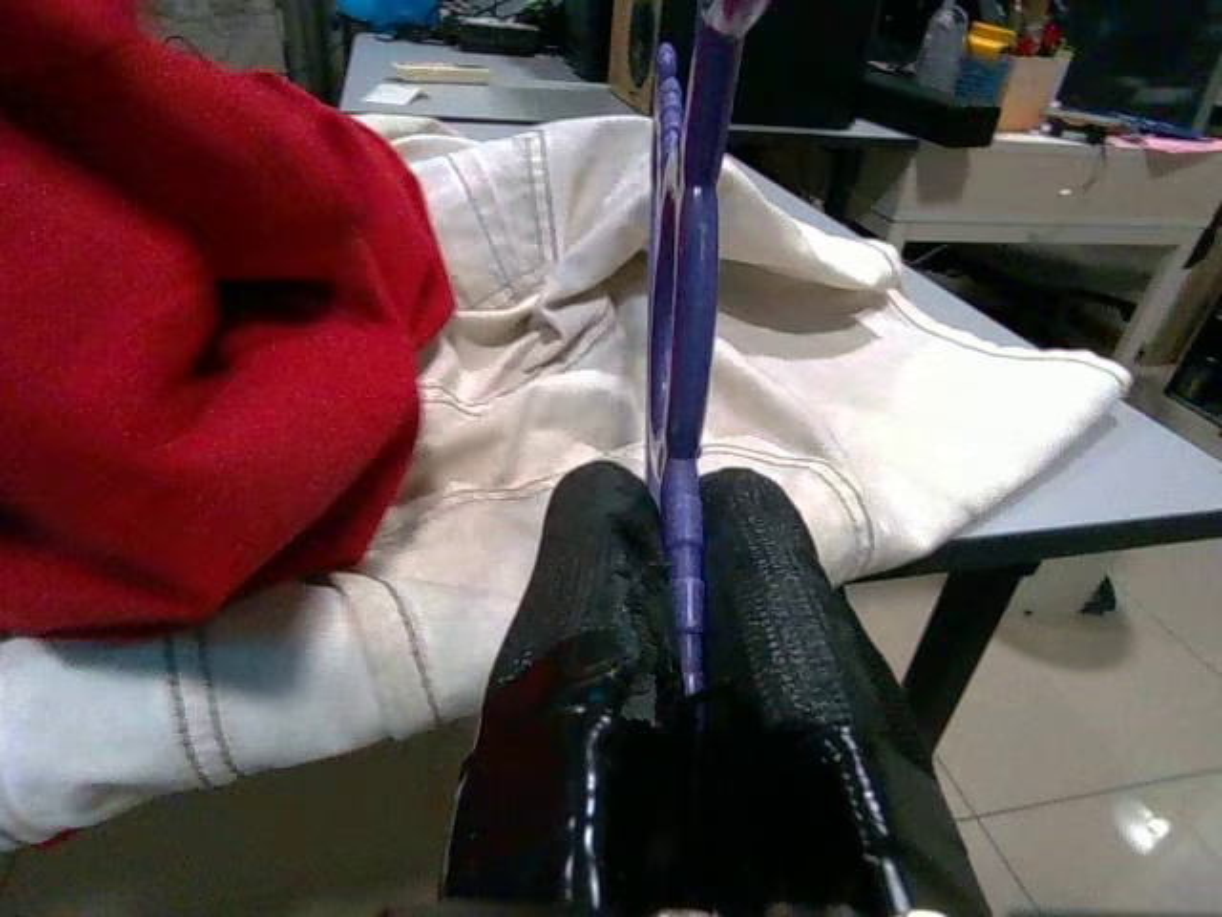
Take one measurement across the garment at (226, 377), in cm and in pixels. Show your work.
Physical size ~ 10.3 cm
Edge pixels: (226, 71), (226, 600)
Size in pixels = 600 - 71 = 529 px
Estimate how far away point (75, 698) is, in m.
0.164
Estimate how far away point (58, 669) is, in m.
0.166
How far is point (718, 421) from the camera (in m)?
0.296
